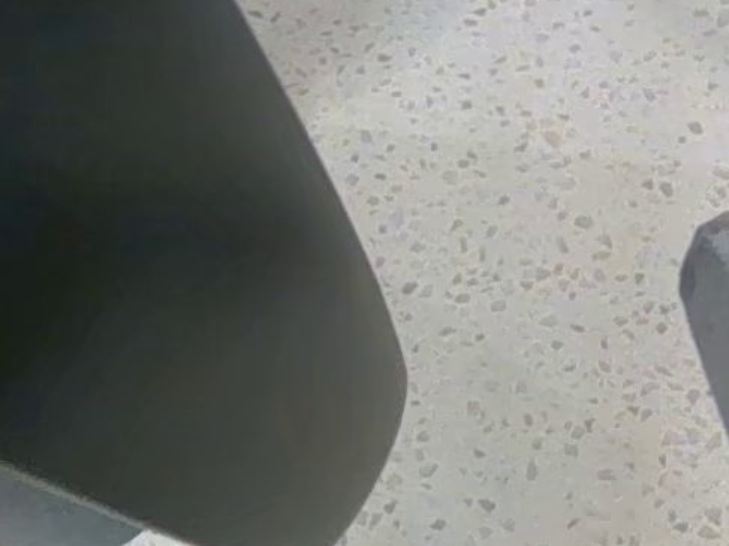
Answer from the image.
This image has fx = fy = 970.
Given the surface at (430, 127) and the surface at (716, 468), return the one closer to the camera. Return JSON. -> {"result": "surface at (716, 468)"}
How far is the surface at (716, 468) from the surface at (430, 127), in inches? Return JSON. -> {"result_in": 4.2}
camera to the surface at (689, 416) distance pls
Give it in inches. Return JSON. -> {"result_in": 8.6}
Looking at this photo, what's the depth of the surface at (449, 166), in inches? Return JSON. -> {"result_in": 9.8}
The surface at (431, 181) is how far from the camera, in inches? Return JSON. -> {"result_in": 9.7}
How far into the scene is the surface at (514, 289), counting from the camera, in inches? Return JSON. -> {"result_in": 9.2}
How far off is the surface at (714, 177) from whoever took this picture, in inches? Return JSON. -> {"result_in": 9.4}
